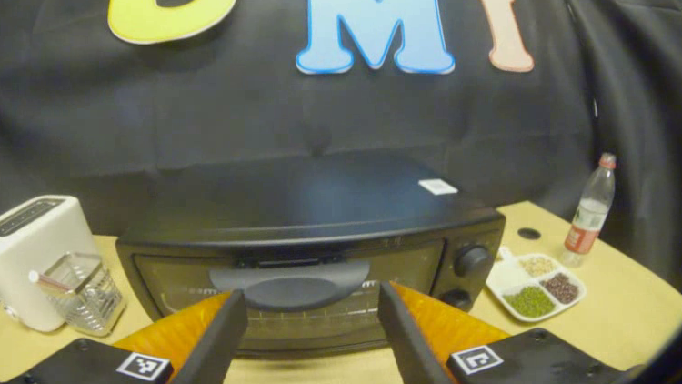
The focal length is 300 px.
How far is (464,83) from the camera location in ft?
2.04

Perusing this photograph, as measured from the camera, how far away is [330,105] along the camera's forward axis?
1.866 ft

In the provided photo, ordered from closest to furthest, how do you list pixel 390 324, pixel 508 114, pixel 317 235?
1. pixel 390 324
2. pixel 317 235
3. pixel 508 114

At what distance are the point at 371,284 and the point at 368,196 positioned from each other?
0.11m

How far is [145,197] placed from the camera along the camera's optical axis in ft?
1.73

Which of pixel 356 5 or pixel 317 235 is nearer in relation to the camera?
pixel 317 235

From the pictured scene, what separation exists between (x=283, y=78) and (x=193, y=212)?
15.25 inches

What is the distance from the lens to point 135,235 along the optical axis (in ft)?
0.67

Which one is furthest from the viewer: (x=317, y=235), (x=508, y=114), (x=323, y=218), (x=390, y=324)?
(x=508, y=114)

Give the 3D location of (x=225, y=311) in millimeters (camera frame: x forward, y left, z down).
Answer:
(120, 52, 66)

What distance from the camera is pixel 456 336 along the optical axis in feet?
0.32

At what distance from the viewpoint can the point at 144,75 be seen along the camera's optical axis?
43.5 centimetres

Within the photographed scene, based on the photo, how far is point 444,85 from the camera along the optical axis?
61.0cm

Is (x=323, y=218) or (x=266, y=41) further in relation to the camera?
(x=266, y=41)

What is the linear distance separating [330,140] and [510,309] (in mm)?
492

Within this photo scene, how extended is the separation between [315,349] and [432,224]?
21.0 centimetres

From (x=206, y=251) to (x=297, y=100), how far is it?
42.9 cm

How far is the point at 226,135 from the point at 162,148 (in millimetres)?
143

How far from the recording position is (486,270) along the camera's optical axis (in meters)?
0.27

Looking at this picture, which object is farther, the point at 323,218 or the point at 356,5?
the point at 356,5

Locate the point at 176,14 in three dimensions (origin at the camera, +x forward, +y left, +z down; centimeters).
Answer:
(40.8, 32.1, -40.0)

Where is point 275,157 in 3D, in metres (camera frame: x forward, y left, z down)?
(0.579, 0.133, -0.078)

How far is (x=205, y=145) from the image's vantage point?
20.90 inches
